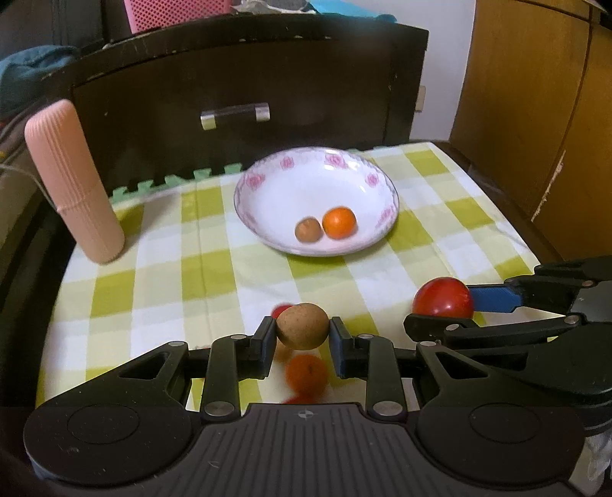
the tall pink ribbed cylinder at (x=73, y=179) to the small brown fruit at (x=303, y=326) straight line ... 24.7 cm
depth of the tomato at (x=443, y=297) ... 16.0 cm
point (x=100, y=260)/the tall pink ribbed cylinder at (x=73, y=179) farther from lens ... Point (x=100, y=260)
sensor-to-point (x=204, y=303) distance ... 25.7 cm
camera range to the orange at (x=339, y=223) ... 28.2 cm
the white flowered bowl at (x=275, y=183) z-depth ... 35.0 cm
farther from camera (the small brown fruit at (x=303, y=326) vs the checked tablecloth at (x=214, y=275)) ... The checked tablecloth
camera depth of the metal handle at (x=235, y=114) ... 32.7 cm
